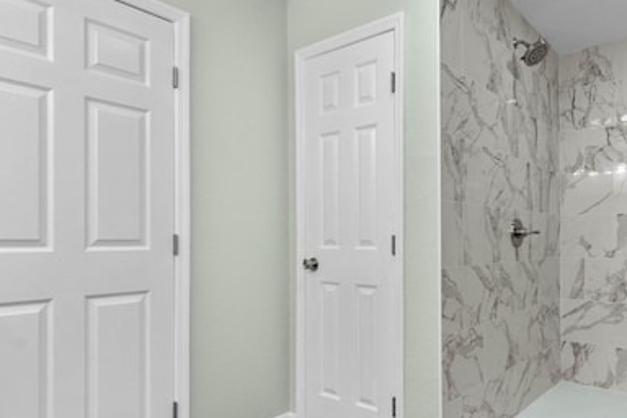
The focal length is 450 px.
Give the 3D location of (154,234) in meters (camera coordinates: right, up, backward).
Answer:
(-0.70, -0.13, -2.18)

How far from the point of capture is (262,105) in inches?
104

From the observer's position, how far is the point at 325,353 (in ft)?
8.02

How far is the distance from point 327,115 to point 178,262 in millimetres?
1079

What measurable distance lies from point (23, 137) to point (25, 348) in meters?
0.78

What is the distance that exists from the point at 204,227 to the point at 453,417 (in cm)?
152

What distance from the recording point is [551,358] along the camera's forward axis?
2.88 meters

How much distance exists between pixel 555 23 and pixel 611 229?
143 cm

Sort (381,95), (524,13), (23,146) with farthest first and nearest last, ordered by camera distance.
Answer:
(524,13) → (381,95) → (23,146)

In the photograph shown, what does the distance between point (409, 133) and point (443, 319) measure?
2.92ft

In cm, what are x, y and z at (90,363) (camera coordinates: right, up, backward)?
(-89, -64, -197)

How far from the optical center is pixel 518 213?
2.56m

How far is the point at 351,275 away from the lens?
234 cm

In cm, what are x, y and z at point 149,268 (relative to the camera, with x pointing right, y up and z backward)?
(-72, -28, -216)

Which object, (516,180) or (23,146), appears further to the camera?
(516,180)

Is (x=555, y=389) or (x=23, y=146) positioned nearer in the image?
(x=23, y=146)

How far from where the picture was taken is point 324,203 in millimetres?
2511

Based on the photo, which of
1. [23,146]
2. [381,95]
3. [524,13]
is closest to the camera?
[23,146]

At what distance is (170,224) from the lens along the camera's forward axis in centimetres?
224

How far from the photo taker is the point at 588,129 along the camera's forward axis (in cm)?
300

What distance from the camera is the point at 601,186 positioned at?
291cm

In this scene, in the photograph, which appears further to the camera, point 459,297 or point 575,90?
point 575,90

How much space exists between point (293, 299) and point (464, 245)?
1.07 m
